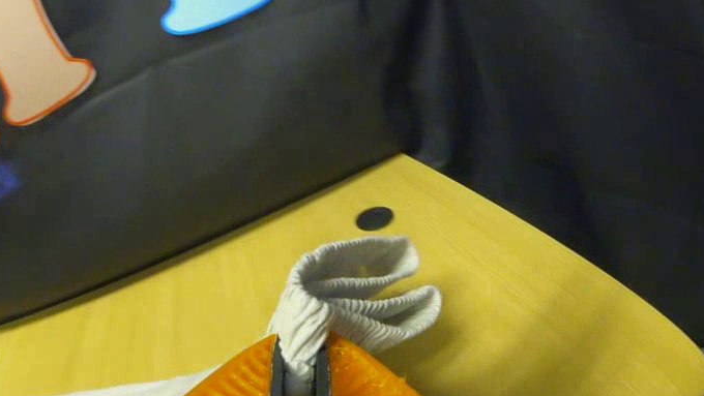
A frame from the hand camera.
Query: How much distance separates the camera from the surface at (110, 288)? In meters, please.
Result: Looks like 0.457 m.
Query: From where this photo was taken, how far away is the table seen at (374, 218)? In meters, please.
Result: It's about 0.498 m away.
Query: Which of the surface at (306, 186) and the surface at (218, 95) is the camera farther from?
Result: My answer is the surface at (306, 186).
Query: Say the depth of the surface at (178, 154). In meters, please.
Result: Its depth is about 0.426 m.
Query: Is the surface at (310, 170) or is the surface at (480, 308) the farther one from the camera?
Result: The farther one is the surface at (310, 170).
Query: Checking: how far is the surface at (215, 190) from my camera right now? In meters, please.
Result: Around 0.485 m.
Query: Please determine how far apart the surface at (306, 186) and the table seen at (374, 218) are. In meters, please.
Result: Close to 0.151 m.
